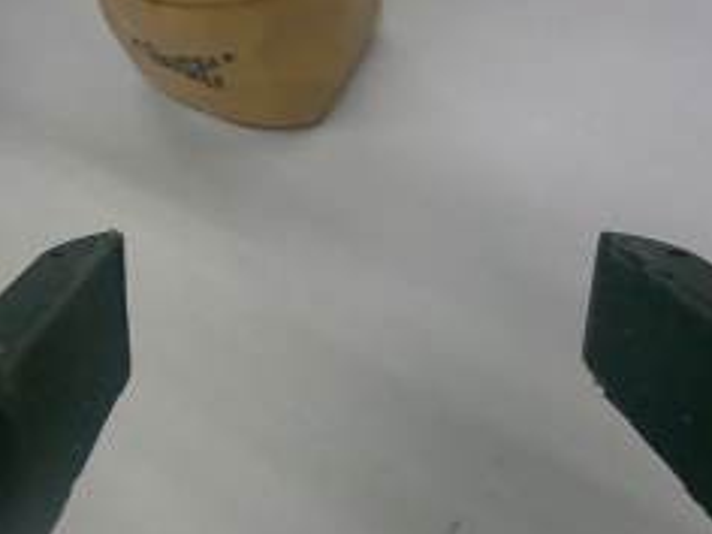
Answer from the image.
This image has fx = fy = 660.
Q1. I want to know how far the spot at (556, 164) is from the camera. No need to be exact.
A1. roughly 19cm

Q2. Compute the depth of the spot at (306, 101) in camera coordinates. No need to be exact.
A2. roughly 19cm

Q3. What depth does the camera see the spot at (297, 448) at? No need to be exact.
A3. roughly 17cm

